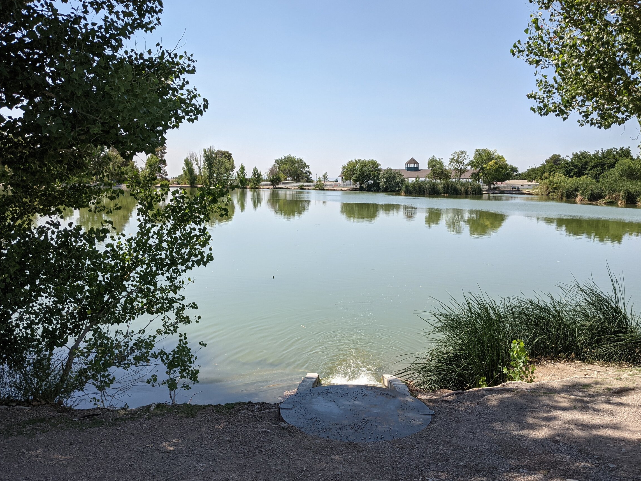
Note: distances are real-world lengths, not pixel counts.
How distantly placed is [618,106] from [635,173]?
54251mm

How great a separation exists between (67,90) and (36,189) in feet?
5.26

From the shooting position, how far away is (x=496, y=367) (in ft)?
19.5

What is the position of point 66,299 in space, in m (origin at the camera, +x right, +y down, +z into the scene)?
(-2.50, 0.58, 4.53)

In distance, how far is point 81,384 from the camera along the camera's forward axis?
4715 millimetres

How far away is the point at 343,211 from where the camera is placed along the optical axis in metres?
36.1

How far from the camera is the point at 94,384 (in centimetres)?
462

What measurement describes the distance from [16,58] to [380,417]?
441 centimetres

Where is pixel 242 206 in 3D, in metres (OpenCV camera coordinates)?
(-6.82, -2.99, 40.13)

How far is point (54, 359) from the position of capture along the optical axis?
18.0 feet

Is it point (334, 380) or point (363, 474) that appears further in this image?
point (334, 380)

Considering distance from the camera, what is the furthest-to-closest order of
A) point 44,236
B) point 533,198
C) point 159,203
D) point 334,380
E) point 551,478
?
point 533,198 → point 159,203 → point 334,380 → point 44,236 → point 551,478

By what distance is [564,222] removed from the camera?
95.5 ft

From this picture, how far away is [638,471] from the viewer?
10.7 ft

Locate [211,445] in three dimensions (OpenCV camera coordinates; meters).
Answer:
(-0.93, 1.75, 3.88)

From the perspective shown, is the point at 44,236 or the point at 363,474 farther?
the point at 44,236

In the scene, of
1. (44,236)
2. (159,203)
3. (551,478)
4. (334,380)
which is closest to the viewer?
(551,478)

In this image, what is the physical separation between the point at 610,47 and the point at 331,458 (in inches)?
253

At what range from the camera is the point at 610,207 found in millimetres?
41959

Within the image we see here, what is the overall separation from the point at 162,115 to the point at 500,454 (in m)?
3.87

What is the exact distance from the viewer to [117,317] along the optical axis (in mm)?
4575

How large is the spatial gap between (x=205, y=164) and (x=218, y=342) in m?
65.1

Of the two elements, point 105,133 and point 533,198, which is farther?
point 533,198
